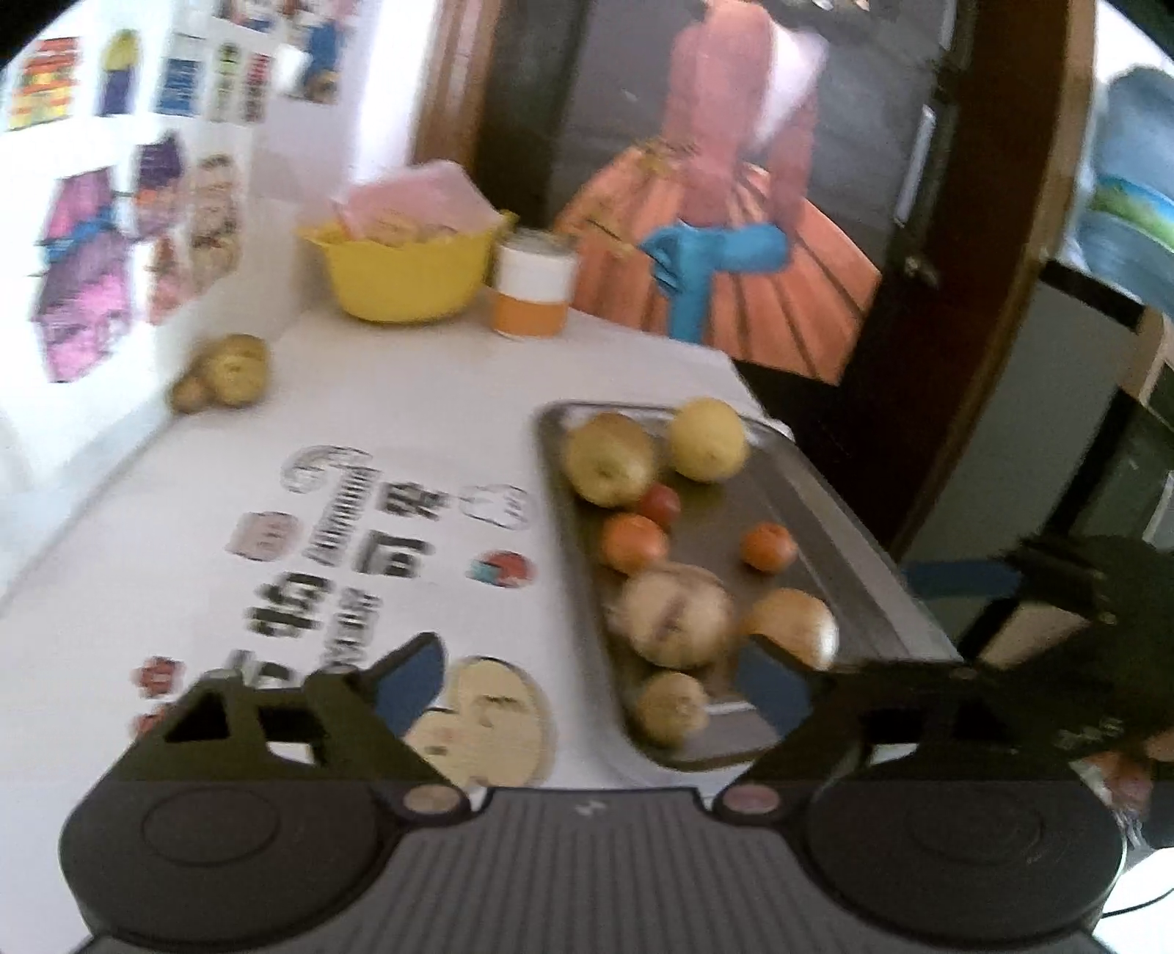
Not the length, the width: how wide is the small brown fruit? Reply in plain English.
Close to 1.2 in.
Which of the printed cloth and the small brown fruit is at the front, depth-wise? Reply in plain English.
The small brown fruit, by the look of it.
